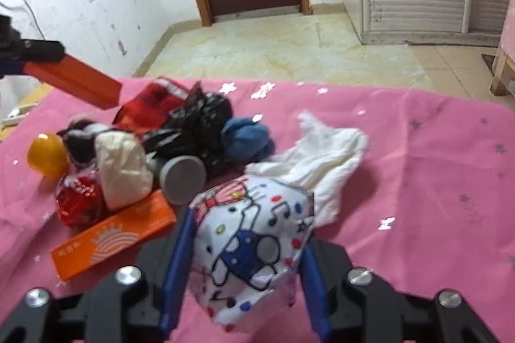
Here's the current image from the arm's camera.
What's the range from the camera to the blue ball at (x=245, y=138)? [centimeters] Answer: In this image, the depth of the blue ball at (x=245, y=138) is roughly 20.8 centimeters.
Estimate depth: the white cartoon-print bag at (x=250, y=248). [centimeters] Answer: The depth of the white cartoon-print bag at (x=250, y=248) is 9.6 centimeters.
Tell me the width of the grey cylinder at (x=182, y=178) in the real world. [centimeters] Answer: The breadth of the grey cylinder at (x=182, y=178) is about 3.6 centimeters.
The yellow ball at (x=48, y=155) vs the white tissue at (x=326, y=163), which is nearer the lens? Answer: Measured from the camera, the closer of the yellow ball at (x=48, y=155) and the white tissue at (x=326, y=163) is the white tissue.
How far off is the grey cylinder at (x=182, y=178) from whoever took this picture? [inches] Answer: The distance from the camera to the grey cylinder at (x=182, y=178) is 8.1 inches.
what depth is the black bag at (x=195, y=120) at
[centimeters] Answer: The depth of the black bag at (x=195, y=120) is 21.6 centimeters.
